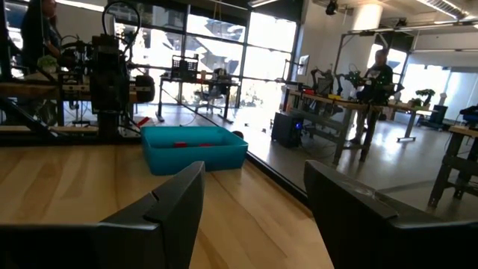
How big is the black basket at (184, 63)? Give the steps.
Actual size: about 39.6 cm
Opposite edges: (172, 66), (196, 69)
Size in the image = sqrt((196 - 172)^2 + (69 - 66)^2) = 24 px
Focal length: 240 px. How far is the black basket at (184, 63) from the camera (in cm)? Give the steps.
Distance = focal length * actual size / size in the image = 240 * 39.6 / 24 = 396.0 cm
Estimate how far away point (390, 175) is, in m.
3.038
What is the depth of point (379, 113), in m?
3.310
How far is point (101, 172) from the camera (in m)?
0.528
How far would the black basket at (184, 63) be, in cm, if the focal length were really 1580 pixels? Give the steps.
Distance = focal length * actual size / size in the image = 1580 * 39.6 / 24 = 2607.0 cm
